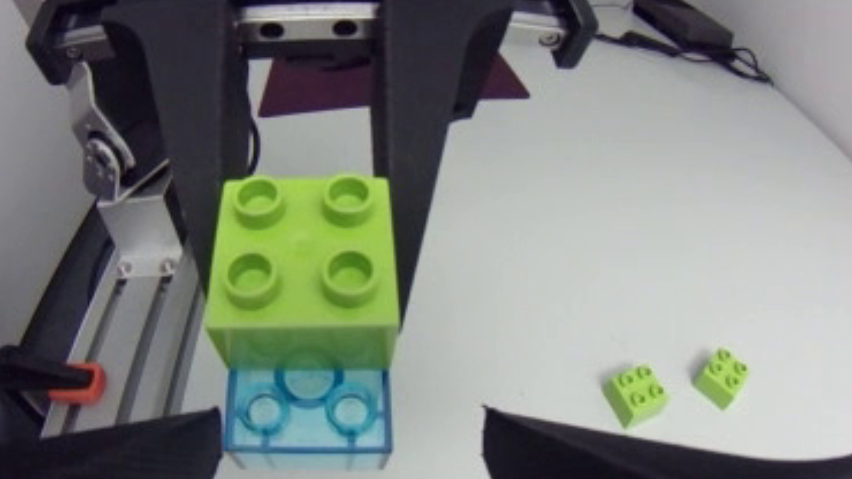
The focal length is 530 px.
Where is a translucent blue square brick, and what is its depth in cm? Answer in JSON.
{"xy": [305, 415], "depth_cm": 9.6}
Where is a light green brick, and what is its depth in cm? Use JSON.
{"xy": [305, 289], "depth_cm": 8.7}
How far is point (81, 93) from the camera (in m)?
0.299
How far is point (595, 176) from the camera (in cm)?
49.3
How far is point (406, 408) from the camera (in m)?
0.330
